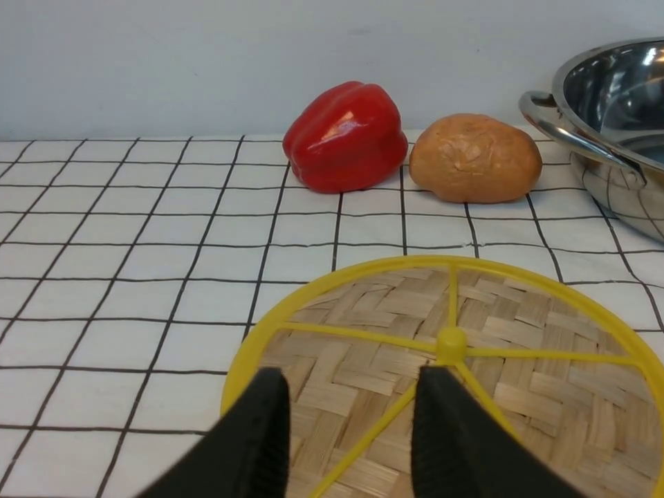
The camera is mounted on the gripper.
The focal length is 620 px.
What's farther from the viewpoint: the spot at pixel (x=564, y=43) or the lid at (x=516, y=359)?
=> spot at pixel (x=564, y=43)
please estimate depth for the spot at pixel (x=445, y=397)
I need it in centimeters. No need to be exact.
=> 10
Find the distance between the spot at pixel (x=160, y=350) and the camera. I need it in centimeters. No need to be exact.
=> 35
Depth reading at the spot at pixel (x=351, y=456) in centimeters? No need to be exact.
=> 28
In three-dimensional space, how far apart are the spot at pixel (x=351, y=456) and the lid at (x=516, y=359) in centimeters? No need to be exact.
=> 10
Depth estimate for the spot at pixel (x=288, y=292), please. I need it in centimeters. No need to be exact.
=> 38
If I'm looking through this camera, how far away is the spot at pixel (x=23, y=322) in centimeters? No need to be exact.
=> 37
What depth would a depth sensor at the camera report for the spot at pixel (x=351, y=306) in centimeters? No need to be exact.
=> 35
